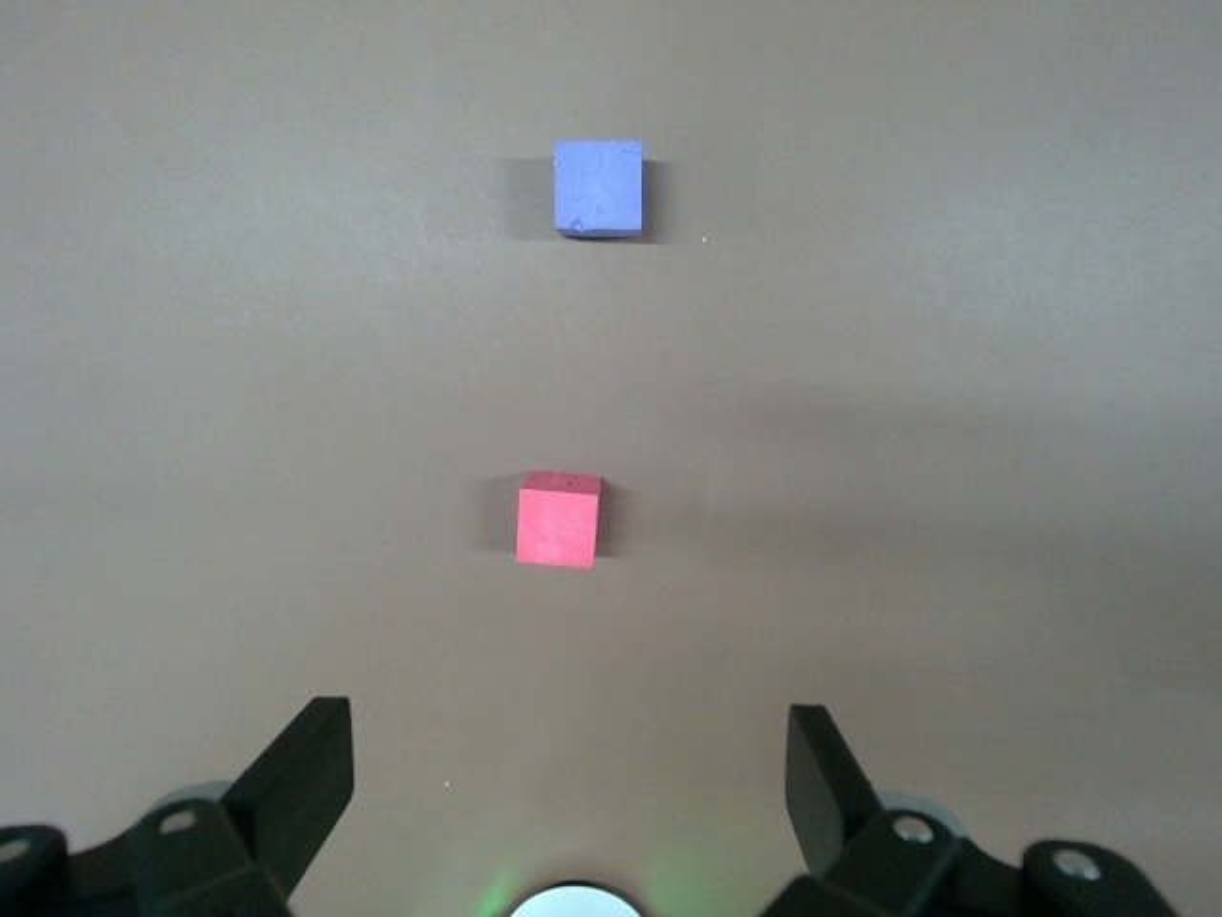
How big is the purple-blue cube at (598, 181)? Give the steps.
Physical size ≈ 6.4 cm
Edges: (598, 140), (598, 237)
Size in the image = 237 - 140 = 97 px
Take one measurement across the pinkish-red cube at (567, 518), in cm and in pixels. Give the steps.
Physical size ≈ 6.0 cm
Edges: (518, 515), (596, 521)
Size in the image = √((596 - 518)² + (521 - 515)²) = 78 px
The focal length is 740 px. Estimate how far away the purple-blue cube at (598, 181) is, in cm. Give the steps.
Distance = focal length · physical size / size in the image = 740 · 6.4 / 97 = 48.8 cm
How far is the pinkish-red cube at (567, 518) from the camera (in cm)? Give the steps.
Distance = focal length · physical size / size in the image = 740 · 6.0 / 78 = 56.9 cm
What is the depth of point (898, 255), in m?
0.577
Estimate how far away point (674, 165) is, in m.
0.564
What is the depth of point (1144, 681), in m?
0.652
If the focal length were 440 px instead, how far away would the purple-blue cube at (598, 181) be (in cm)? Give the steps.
Distance = focal length · physical size / size in the image = 440 · 6.4 / 97 = 29.0 cm
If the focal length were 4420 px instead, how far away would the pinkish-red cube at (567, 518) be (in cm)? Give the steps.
Distance = focal length · physical size / size in the image = 4420 · 6.0 / 78 = 340.0 cm
